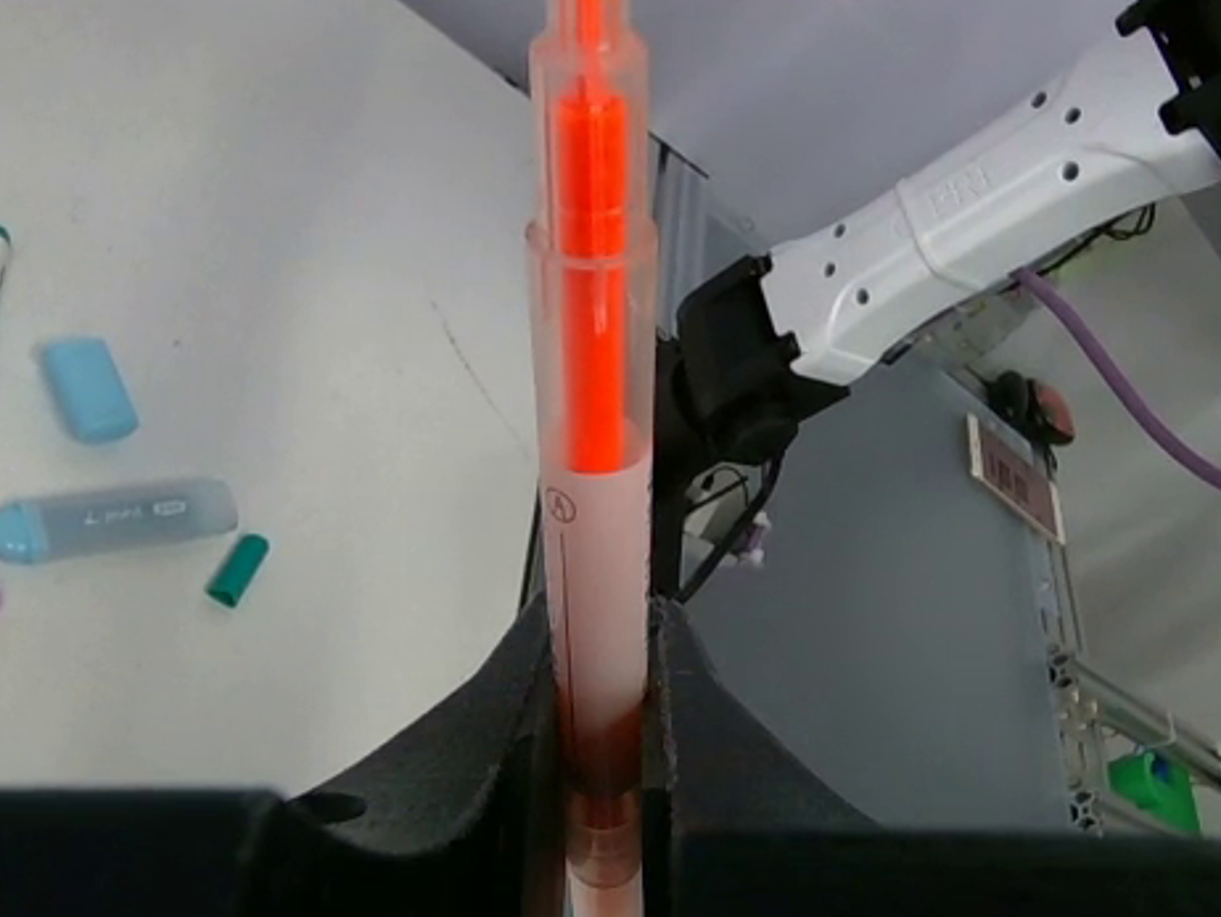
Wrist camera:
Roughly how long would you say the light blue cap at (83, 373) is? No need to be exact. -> 4 cm
